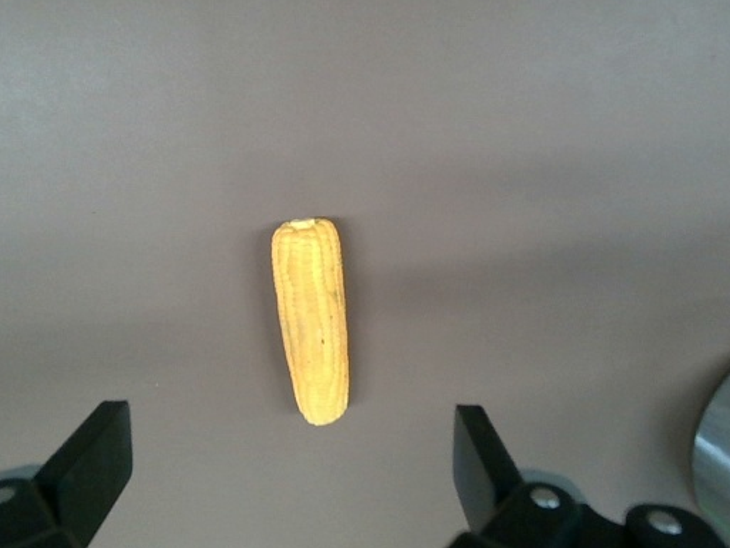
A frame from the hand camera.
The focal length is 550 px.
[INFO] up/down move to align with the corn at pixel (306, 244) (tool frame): 0.016 metres up
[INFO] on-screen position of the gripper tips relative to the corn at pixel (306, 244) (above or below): below
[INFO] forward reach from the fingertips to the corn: 0.217 metres
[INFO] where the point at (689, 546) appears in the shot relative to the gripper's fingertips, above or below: below
